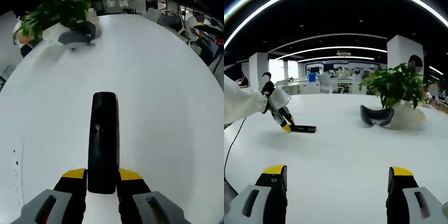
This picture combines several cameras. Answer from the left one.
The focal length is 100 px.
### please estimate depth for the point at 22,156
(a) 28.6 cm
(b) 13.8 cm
b

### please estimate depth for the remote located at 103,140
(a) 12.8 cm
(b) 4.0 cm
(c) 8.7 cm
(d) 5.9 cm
a

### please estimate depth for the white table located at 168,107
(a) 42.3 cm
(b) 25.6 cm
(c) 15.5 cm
c

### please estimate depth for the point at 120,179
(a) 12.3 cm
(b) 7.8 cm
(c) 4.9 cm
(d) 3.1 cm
b

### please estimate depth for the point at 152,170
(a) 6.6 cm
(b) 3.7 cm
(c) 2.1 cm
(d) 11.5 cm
d

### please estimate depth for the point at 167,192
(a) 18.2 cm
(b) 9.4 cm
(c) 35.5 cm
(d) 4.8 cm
b

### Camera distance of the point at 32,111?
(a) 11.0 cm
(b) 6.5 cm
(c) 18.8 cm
c

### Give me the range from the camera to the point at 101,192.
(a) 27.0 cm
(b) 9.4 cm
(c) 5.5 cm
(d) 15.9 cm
b

